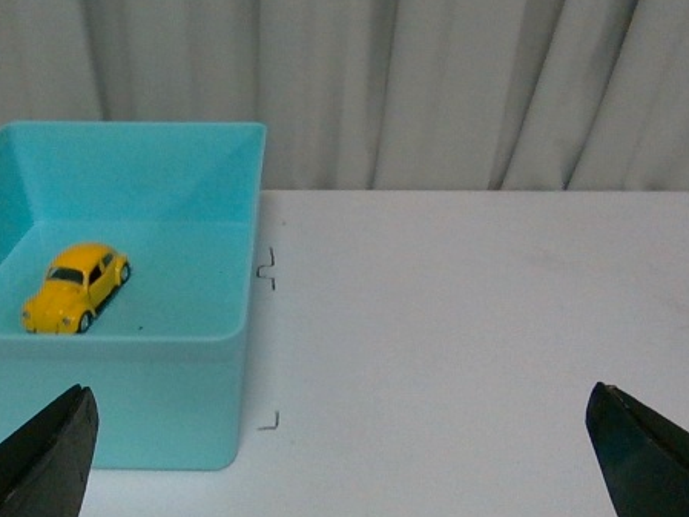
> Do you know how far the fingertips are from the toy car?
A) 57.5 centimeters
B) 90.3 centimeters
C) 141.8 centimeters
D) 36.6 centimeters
D
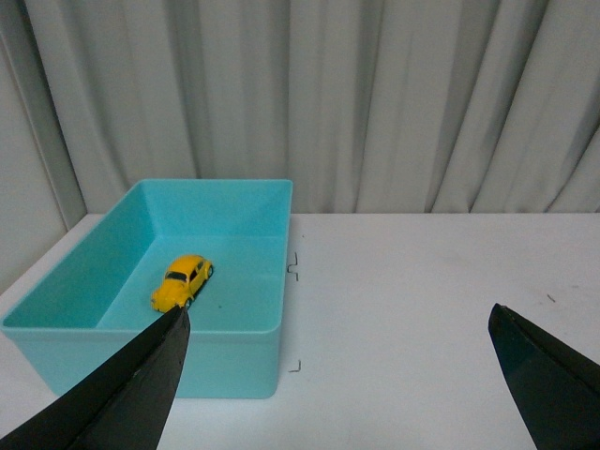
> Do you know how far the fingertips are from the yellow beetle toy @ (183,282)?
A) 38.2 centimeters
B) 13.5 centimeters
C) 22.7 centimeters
A
